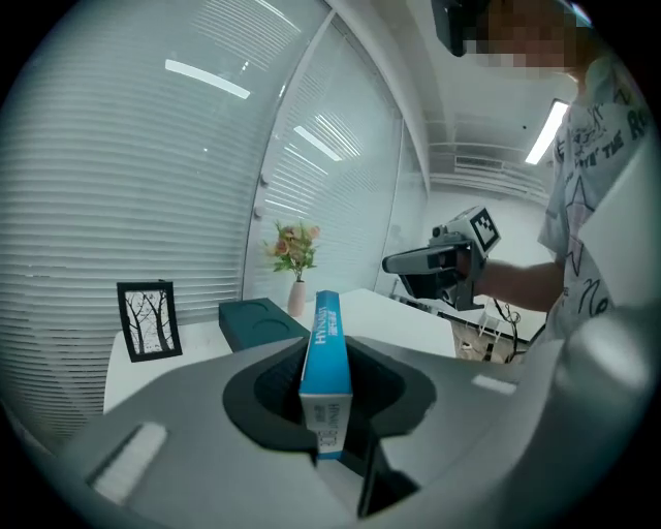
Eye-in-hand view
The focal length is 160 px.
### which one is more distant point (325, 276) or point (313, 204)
point (325, 276)

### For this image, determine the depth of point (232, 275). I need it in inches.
16.8 inches

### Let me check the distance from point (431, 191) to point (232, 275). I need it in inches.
161.7 inches

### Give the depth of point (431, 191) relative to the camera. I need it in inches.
119.8 inches

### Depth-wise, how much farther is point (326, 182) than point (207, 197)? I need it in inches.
11.5 inches

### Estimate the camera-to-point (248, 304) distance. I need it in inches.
15.6 inches

